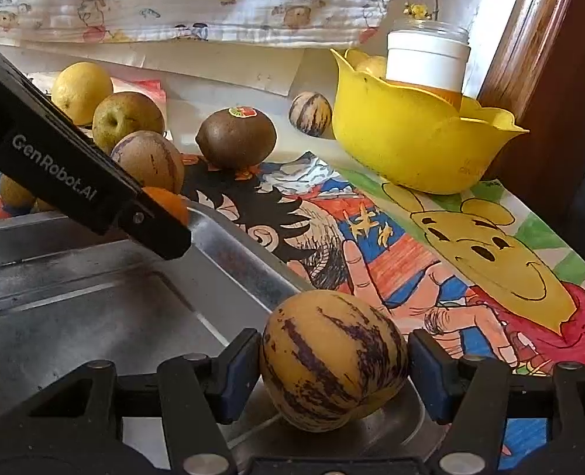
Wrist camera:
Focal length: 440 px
Find the depth of the point at (61,290). -> ~18.1 centimetres
Find the depth of the point at (348,438). -> ~15.1 centimetres
Find the depth of the point at (310,219). -> ~30.5 centimetres
Find the depth of the point at (441,271). -> ~23.9 centimetres
Find the depth of the point at (505,278). -> ~32.2 centimetres
Find the depth of the point at (296,150). -> ~43.2 centimetres
What's the camera depth reading for the point at (247,102)? -> ~49.2 centimetres
Determine the distance from the point at (247,102) to the point at (441,271). -> ~33.9 centimetres
